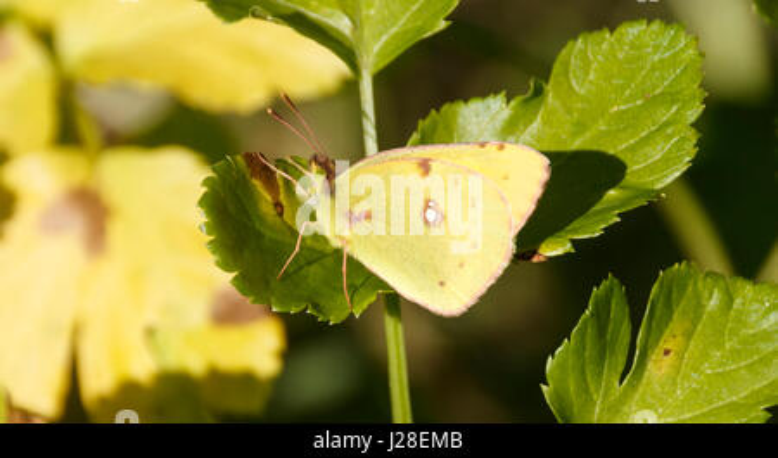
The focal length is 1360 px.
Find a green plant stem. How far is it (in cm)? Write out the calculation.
Position in the image: (388, 299)
Endpoints: (363, 71), (405, 420)
Apparent size = √((405 - 363)² + (420 - 71)²) = 352 px
Actual size ≈ 3.8 cm
Depth = focal length × actual size / apparent size = 1360 × 3.8 / 352 = 14.7 cm
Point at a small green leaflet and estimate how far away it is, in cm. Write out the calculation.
Position in the image: (593, 128)
Endpoints: (410, 142), (701, 69)
Apparent size = √((701 - 410)² + (142 - 69)²) = 300 px
Actual size ≈ 3.3 cm
Depth = focal length × actual size / apparent size = 1360 × 3.3 / 300 = 15.0 cm
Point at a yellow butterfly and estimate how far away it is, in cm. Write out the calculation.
Position in the image: (424, 215)
Endpoints: (303, 208), (524, 218)
Apparent size = √((524 - 303)² + (218 - 208)²) = 221 px
Actual size ≈ 2.6 cm
Depth = focal length × actual size / apparent size = 1360 × 2.6 / 221 = 16.0 cm
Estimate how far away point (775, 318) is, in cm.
14.7
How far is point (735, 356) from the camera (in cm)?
14.9
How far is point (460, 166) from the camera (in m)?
0.158
